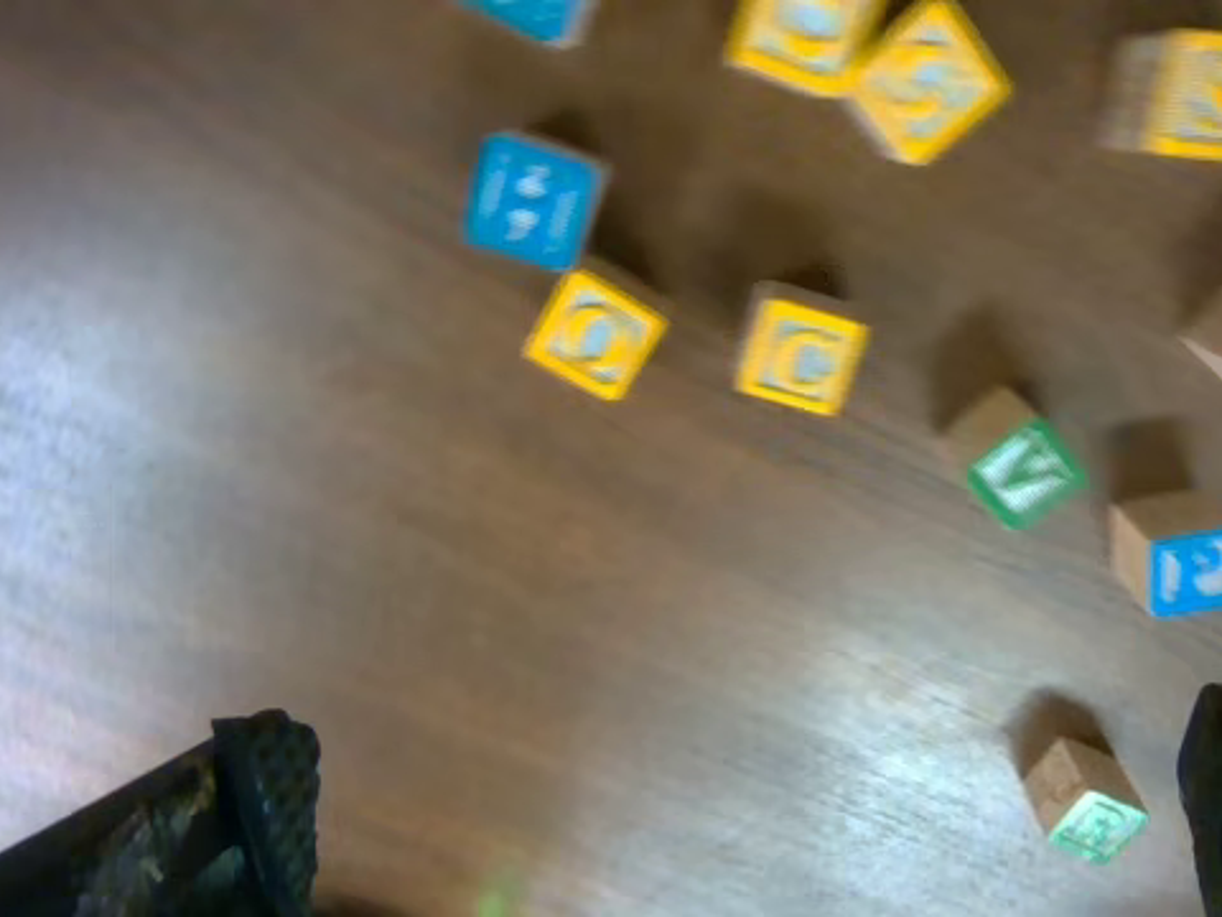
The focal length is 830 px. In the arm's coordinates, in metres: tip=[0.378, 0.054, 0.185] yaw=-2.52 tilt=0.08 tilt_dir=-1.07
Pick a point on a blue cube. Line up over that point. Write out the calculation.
Blue cube: at (538, 182)
Going straight down, the gripper lands at: (718, 345)
Error right in the image ≈ -0.050 m
Error up in the image ≈ 0.053 m
Image right, in the arm's axes = (cos(yaw), sin(yaw)) = (cos(-2.52), sin(-2.52)) = (-0.813, -0.582)
Image up, in the arm's axes = (-sin(yaw), cos(yaw)) = (0.582, -0.813)
Move = error right · image right + error up · image up = -0.050 · (-0.813, -0.582) + 0.053 · (0.582, -0.813) = (0.071, -0.014) m
Target = tip + move = (0.378, 0.054) + (0.071, -0.014) = (0.449, 0.040) m
Length of the move = √(0.071² + (-0.014)²) = 0.072 m
Lined up before the move (within 0.02 m)? 0.072 ≥ 0.02, so no
